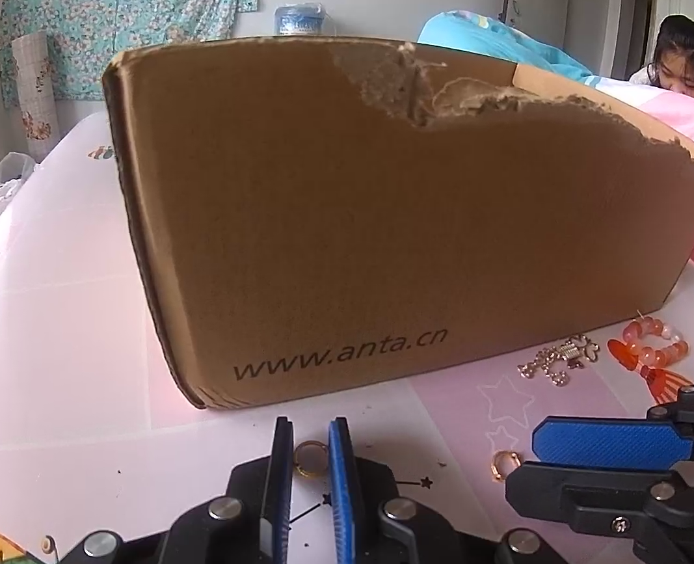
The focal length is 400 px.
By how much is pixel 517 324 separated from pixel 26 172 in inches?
71.48

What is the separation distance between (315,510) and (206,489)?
3.4 cm

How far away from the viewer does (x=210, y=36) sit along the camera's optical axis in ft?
5.33

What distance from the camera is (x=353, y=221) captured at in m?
0.10

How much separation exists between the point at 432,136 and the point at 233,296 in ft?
0.21

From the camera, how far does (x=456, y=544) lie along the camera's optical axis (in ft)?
0.21

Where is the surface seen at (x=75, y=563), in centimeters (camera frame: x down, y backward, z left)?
(5.2, -4.8, 5.1)

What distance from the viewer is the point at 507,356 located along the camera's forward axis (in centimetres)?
16.4

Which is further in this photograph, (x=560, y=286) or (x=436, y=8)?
(x=436, y=8)

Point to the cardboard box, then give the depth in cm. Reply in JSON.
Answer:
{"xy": [402, 226], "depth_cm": 10.6}

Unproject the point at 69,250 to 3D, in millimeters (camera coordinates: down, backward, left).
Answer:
(-25, -198, 163)

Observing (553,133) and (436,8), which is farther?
(436,8)

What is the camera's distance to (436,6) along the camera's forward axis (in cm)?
185.4

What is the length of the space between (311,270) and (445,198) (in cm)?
4.1

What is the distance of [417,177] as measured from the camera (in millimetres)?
98

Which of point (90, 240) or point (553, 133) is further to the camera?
point (90, 240)

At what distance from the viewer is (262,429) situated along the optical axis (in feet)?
0.41

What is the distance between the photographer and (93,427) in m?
0.11
